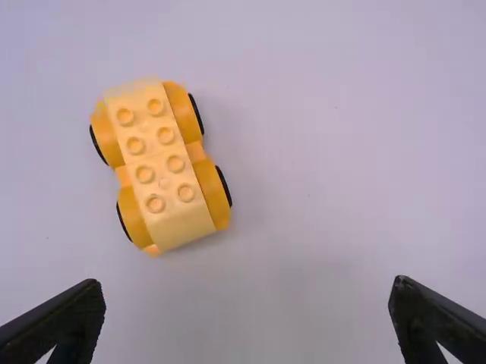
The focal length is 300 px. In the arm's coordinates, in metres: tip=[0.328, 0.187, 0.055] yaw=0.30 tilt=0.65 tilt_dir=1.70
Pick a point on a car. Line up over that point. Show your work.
Car: at (212, 191)
Where the gripper would land: (227, 269)
Offset right in the picture ~ -0.010 m
Offset up in the picture ~ 0.044 m
Picture right, in the arm's axes = (cos(yaw), sin(yaw)) = (cos(0.30), sin(0.30)) = (0.955, 0.296)
Picture up, in the arm's axes = (-sin(yaw), cos(yaw)) = (-0.296, 0.955)
Move = offset right * picture right + offset up * picture up = -0.010 * (0.955, 0.296) + 0.044 * (-0.296, 0.955) = (-0.023, 0.039) m
Target = tip + move = (0.328, 0.187) + (-0.023, 0.039) = (0.305, 0.226) m
Length of the move = sqrt((-0.023)**2 + 0.039**2) = 0.045 m
Lined up to begin with (within 0.02 m)? 0.045 >= 0.02, so no
